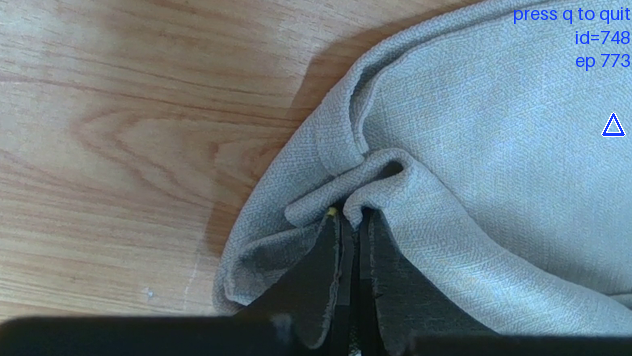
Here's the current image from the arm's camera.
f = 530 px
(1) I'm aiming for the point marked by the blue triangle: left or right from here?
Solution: right
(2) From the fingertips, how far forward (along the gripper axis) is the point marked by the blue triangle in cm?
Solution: roughly 4.1 centimeters
